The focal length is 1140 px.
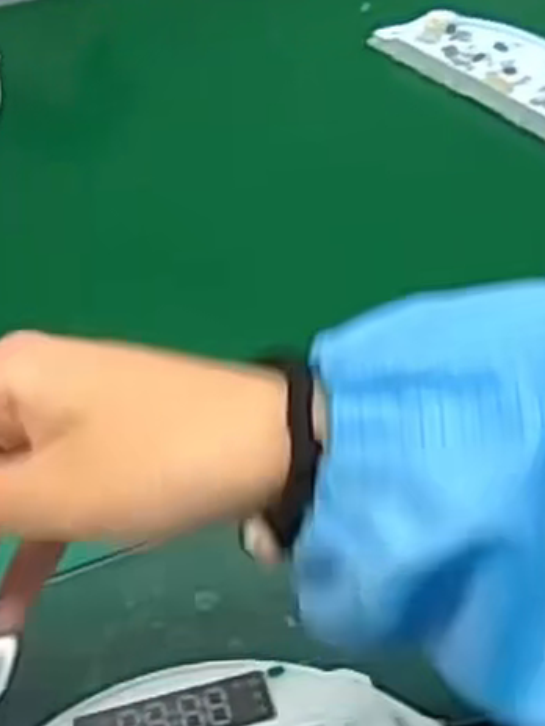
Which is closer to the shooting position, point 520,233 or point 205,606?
point 205,606

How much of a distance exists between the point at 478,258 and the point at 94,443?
48.7 centimetres

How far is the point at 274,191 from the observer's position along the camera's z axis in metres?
0.765

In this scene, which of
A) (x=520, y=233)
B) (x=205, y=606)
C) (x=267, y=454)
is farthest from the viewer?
(x=520, y=233)

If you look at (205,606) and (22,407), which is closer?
(22,407)

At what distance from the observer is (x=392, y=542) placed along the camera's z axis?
0.937ft

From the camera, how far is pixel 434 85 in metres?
0.741

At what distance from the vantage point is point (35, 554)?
353 millimetres

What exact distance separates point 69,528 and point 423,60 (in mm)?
535

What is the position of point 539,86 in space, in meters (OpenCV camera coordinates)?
(0.172, -0.178, 0.733)

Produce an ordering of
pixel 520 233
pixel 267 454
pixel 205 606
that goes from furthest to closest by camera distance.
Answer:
pixel 520 233 → pixel 205 606 → pixel 267 454

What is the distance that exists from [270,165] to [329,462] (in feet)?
1.616

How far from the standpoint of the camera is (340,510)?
29.4 centimetres

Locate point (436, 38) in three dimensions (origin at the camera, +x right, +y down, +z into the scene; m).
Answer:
(0.109, -0.217, 0.759)

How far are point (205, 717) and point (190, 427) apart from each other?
181mm

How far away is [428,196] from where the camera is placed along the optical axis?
745mm

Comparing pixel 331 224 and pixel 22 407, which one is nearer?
pixel 22 407

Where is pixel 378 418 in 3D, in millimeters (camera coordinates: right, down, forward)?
(27, 14, 297)

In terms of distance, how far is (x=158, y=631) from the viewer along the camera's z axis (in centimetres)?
49.2

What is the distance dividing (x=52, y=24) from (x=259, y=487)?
1.800ft

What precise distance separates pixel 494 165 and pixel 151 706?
42.9 cm

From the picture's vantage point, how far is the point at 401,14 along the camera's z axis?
79.5 cm

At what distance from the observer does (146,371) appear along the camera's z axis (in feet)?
0.991
